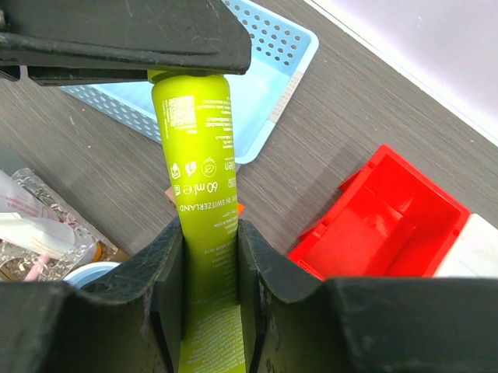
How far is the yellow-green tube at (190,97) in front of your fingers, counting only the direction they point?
Something like 14 millimetres.
